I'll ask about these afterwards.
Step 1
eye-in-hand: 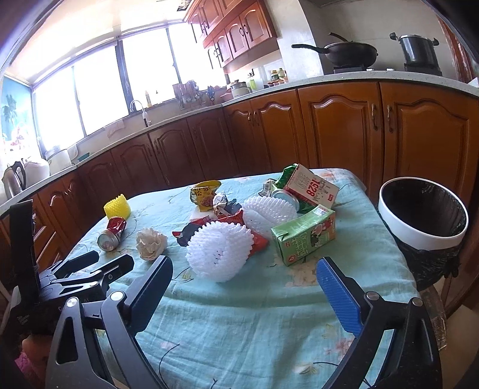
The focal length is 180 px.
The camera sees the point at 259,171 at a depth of 152.3 cm.
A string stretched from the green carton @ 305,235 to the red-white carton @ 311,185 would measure 10.9 cm.
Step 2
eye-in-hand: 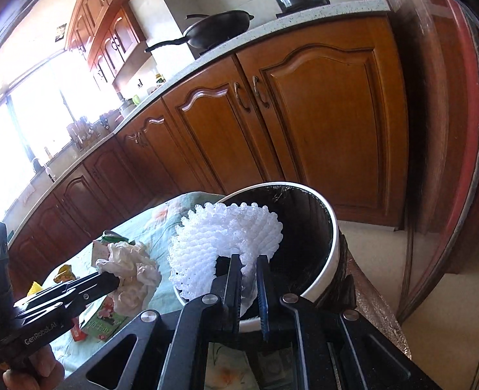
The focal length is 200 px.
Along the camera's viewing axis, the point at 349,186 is 60.3 cm out.
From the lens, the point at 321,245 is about 26.4 cm away.
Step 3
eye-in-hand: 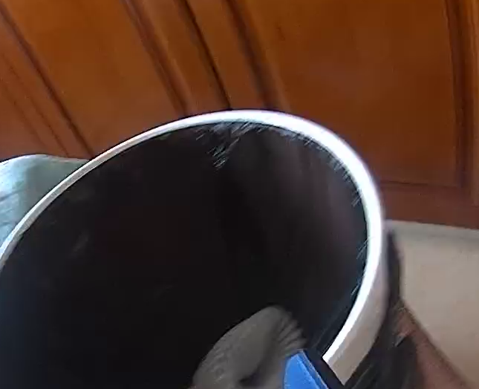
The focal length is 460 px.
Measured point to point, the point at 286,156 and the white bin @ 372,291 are 11.5 cm apart.
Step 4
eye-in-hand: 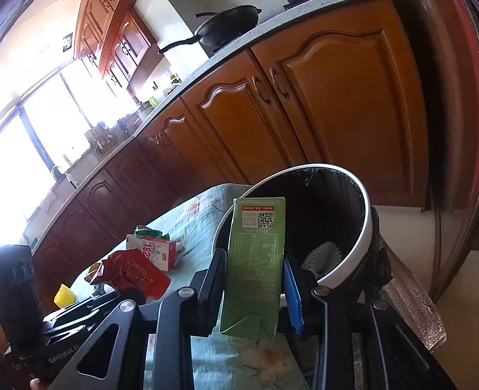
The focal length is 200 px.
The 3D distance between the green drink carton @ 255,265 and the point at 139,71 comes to 193.8 cm.
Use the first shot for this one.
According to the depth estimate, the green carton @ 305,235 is 21.7 cm from the camera.
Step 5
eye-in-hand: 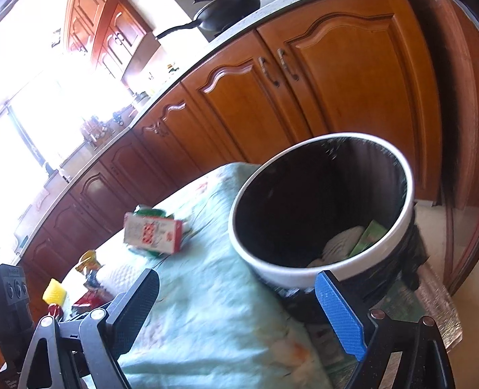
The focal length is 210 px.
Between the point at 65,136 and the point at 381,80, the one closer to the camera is the point at 381,80.
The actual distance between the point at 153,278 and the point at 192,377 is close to 11.0 cm.
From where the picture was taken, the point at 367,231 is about 25.5 cm away.
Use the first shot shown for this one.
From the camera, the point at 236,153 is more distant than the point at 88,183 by 58.8 cm.
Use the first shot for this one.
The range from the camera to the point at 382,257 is 18.2 cm.
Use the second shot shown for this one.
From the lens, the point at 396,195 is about 49.8 cm away.
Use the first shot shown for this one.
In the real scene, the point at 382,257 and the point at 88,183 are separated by 176.7 cm, point to point.
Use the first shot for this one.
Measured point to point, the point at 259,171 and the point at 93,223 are 154.9 cm apart.
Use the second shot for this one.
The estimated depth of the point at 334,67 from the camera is 38.6 cm.
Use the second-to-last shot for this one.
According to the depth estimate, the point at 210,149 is 102.9 cm from the camera.
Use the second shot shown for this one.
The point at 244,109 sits 62.6 cm from the camera.
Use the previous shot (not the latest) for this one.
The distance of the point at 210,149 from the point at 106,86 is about 184.4 cm.
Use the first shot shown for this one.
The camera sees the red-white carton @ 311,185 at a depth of 29.2 cm.
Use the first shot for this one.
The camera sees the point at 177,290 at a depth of 22.5 cm.
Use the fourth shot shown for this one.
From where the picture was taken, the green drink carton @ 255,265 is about 10.7 cm away.
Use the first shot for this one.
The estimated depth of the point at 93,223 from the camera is 122.7 cm.
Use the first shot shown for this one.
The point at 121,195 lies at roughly 50.1 cm from the camera.
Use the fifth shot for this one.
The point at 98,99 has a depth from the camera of 175.1 cm.
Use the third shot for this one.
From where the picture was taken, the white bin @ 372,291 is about 15.0 cm away.
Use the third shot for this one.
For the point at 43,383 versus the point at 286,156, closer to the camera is the point at 43,383.
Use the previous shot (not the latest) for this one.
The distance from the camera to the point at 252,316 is 9.5 cm.
